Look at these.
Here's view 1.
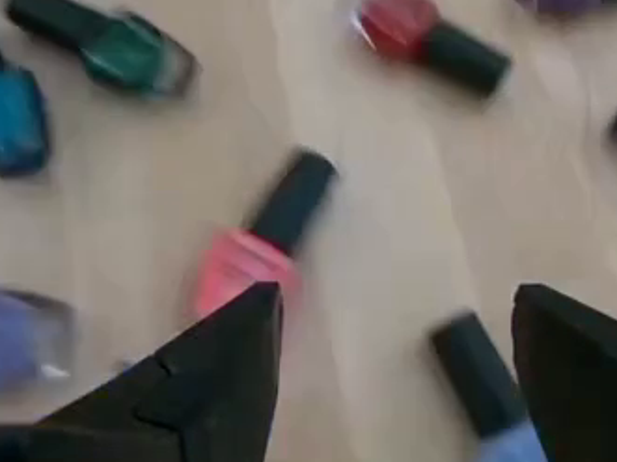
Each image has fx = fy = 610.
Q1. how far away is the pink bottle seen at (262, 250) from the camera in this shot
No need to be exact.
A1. 16 cm.

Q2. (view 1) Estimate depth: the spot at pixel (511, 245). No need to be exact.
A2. 19 cm.

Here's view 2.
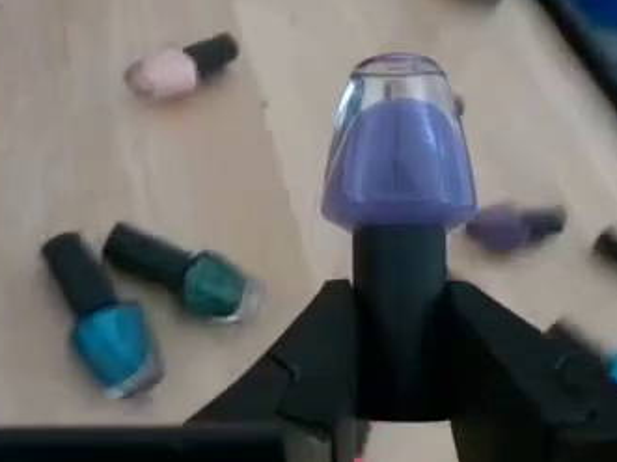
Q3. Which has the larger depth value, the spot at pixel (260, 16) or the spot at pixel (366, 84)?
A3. The spot at pixel (260, 16).

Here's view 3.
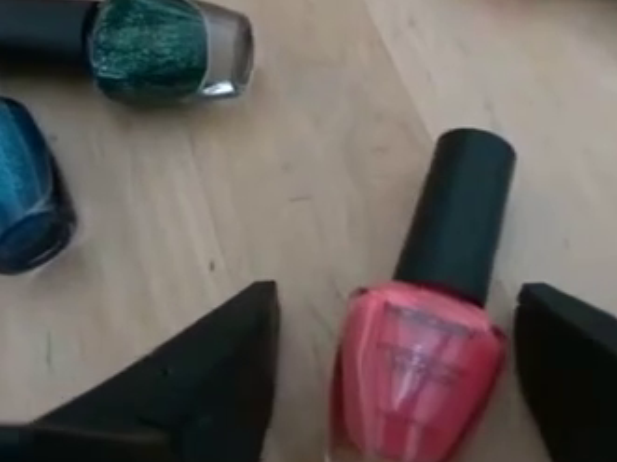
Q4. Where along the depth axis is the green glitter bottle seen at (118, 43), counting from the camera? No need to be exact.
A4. 11 cm.

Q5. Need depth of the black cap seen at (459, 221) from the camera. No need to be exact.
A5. 9 cm.

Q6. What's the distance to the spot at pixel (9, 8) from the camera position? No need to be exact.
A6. 11 cm.

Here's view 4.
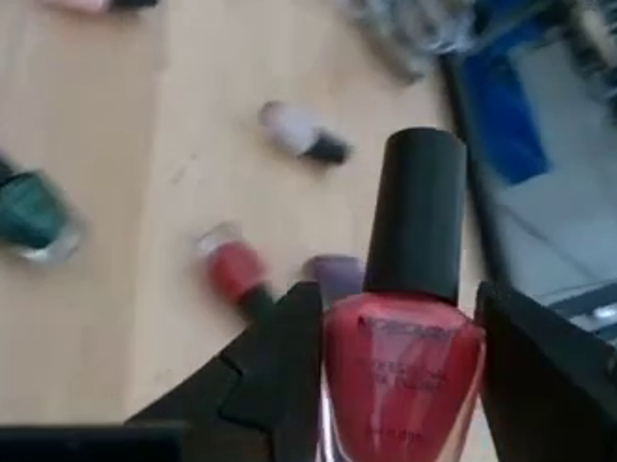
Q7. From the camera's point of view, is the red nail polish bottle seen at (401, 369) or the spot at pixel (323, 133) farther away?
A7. The spot at pixel (323, 133).

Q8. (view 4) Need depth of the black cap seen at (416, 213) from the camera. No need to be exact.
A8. 10 cm.

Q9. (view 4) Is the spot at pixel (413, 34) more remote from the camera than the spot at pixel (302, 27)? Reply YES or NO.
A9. YES.

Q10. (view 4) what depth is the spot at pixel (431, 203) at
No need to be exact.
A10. 10 cm.

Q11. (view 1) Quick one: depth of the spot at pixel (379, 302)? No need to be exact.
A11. 18 cm.

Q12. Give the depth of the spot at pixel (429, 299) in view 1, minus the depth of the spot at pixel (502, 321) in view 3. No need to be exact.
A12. 8 cm.

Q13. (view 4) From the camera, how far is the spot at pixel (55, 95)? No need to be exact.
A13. 24 cm.

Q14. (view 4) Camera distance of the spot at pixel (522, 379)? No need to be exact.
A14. 8 cm.

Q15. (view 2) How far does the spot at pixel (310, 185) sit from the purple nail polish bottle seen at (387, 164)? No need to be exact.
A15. 20 cm.

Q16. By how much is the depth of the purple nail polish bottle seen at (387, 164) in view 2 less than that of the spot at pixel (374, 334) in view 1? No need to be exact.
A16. 7 cm.

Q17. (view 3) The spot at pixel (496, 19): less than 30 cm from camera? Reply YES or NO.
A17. YES.

